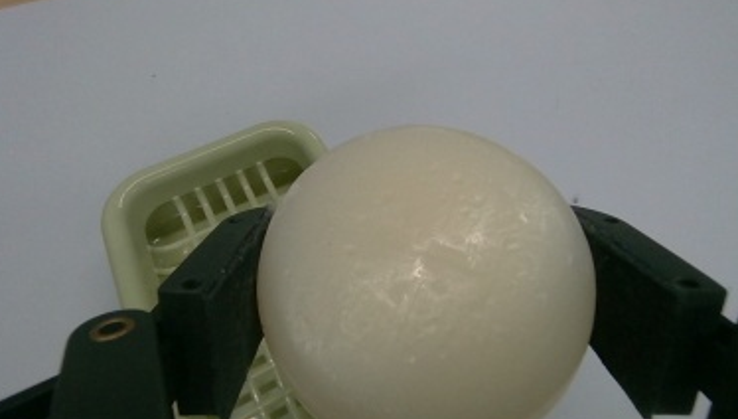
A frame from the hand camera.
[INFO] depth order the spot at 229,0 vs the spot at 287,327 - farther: the spot at 229,0
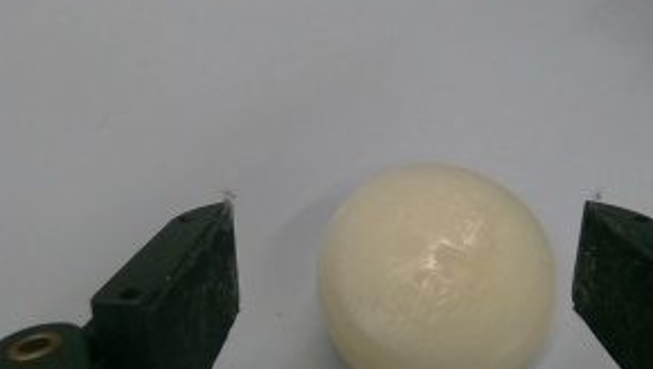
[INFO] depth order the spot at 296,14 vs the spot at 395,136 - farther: the spot at 296,14
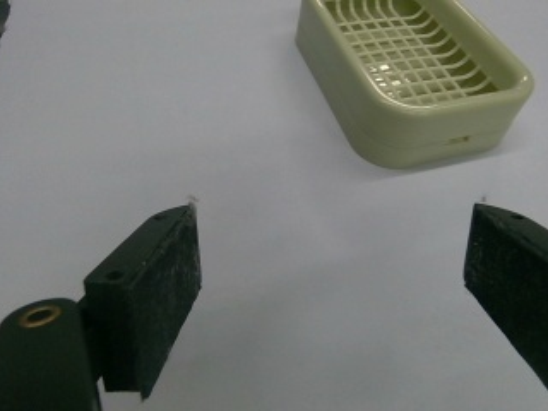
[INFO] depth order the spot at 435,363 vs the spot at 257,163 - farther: the spot at 257,163
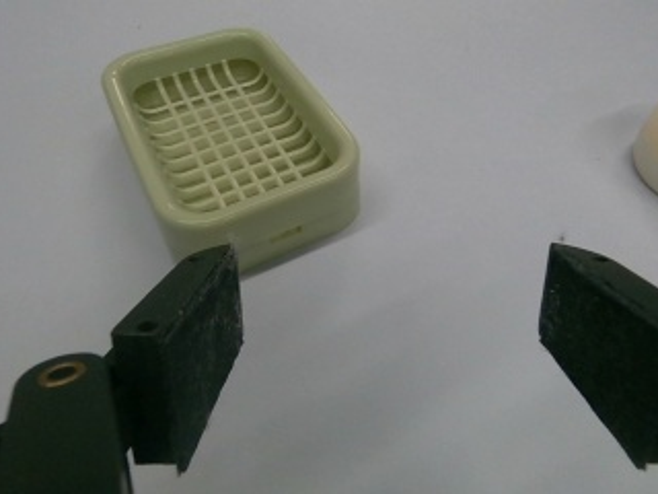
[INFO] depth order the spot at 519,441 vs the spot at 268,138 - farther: the spot at 268,138
